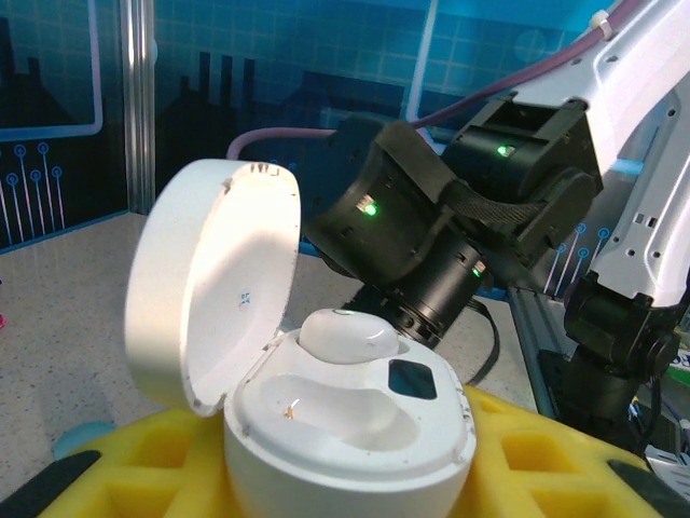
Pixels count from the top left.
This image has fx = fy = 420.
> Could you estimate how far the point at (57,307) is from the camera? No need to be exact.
474 mm.
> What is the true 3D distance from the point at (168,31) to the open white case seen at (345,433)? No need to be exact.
858 mm.
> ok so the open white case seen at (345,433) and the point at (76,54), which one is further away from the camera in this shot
The point at (76,54).
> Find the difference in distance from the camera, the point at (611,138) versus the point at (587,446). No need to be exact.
171 mm.
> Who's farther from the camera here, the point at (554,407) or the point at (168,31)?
The point at (168,31).
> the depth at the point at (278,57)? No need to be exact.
709 mm.
